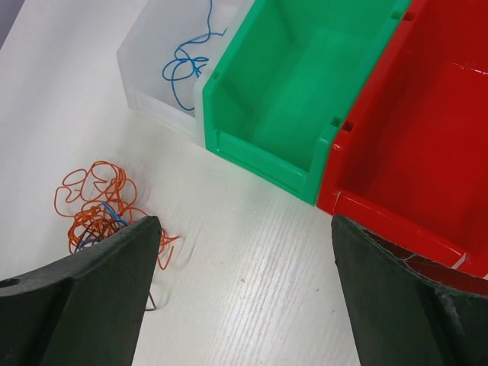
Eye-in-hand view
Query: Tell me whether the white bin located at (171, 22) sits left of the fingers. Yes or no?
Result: yes
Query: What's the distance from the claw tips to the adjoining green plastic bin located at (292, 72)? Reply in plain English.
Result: approx 236mm
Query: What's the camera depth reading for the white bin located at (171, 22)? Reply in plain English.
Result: Around 360mm.
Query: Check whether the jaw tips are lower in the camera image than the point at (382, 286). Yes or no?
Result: No.
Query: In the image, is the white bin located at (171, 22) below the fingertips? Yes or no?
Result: No.
